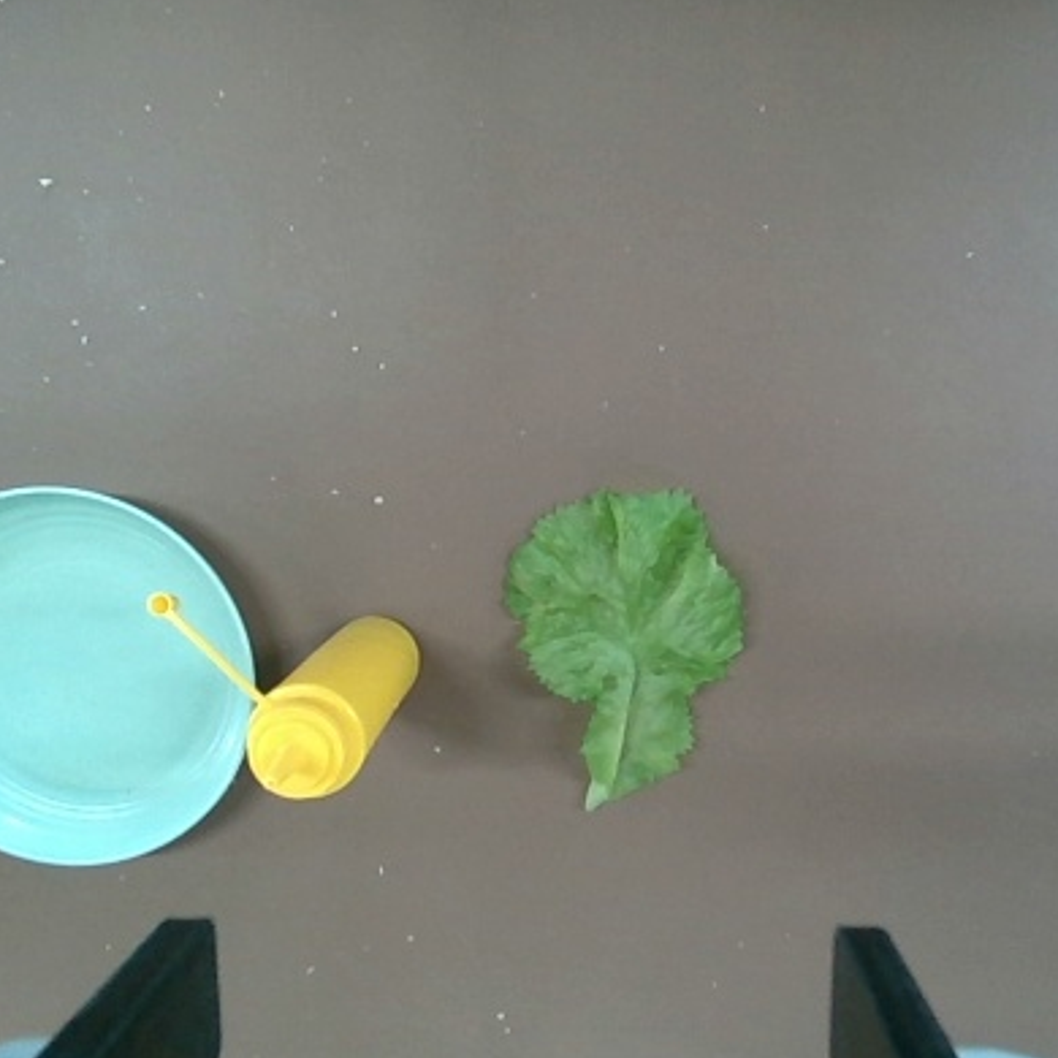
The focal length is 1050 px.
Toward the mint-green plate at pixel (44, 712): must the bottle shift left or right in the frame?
Left
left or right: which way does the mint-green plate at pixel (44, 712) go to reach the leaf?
Right
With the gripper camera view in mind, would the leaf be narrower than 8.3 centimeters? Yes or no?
No
